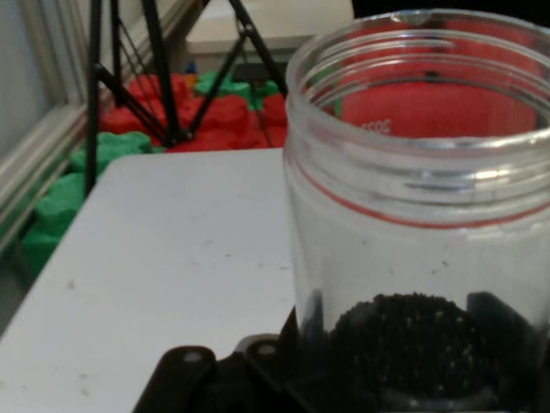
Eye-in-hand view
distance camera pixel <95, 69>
About 83.0 cm.
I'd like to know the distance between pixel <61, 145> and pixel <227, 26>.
About 60.3 cm.
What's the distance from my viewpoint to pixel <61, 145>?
About 101.2 cm.
